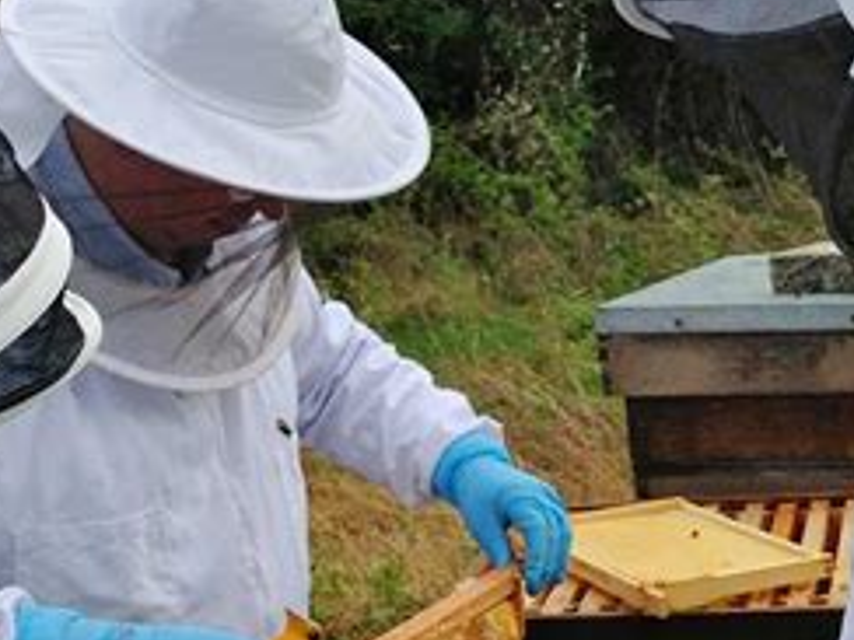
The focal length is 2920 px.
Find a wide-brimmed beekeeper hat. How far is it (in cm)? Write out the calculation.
Position in the image: (211, 68)
Endpoints: (1, 12), (425, 127)
Span in pixels = sqrt((425 - 1)^2 + (127 - 12)^2) = 439 px
Physical span ≈ 39.2 cm
Depth = focal length * physical span / span in pixels = 2920 * 39.2 / 439 = 260.7 cm
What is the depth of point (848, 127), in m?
1.90
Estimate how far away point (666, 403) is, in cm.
347.4
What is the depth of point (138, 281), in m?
2.63
